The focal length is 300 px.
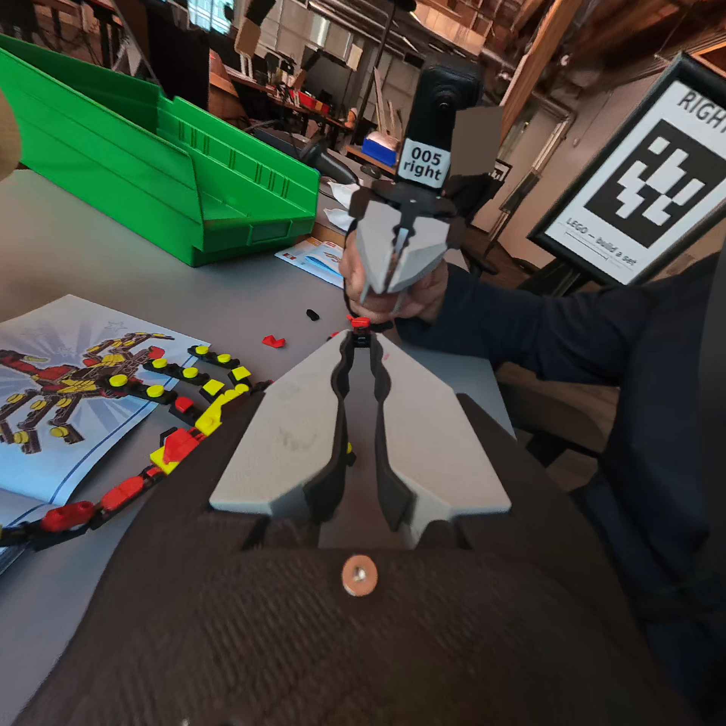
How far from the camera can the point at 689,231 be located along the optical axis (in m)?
0.559

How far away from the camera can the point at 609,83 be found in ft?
14.544

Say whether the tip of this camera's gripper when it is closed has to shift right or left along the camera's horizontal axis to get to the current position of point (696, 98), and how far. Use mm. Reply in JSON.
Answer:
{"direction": "right", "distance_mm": 528}

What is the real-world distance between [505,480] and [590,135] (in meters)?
6.572

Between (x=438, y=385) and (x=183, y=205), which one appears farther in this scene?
(x=183, y=205)

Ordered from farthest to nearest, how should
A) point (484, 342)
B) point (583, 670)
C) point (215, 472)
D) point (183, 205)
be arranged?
point (484, 342)
point (183, 205)
point (215, 472)
point (583, 670)

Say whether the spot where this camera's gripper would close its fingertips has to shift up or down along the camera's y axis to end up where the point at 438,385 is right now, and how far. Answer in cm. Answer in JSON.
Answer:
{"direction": "down", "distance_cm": 2.2}

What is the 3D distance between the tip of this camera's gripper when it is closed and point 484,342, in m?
0.274

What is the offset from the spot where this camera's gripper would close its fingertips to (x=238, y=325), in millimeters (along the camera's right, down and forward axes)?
(-109, -18, 115)

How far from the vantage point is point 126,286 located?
9.89 inches

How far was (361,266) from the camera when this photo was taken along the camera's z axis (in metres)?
0.221

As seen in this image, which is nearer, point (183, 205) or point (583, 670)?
point (583, 670)

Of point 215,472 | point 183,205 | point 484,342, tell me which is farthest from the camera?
point 484,342

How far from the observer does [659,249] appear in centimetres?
58.5

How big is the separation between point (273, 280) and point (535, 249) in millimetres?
5189

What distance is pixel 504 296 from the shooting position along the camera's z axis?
0.369 m

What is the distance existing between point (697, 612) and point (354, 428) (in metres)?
0.259

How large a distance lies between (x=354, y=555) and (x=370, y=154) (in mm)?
2841

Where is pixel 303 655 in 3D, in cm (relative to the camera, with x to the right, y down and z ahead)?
(-0.8, 4.0, 4.2)

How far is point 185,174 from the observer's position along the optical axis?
0.250 m

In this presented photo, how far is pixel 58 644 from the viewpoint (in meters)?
0.104

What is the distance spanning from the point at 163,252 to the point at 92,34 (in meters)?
6.084

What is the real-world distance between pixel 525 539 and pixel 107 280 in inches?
12.61

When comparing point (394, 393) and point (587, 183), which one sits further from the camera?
point (587, 183)

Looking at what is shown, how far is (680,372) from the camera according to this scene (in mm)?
259

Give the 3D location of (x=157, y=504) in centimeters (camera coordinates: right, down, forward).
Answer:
(-4.3, 3.0, 6.4)

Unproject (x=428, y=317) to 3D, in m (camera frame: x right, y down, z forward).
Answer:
(0.075, -0.051, 0.345)
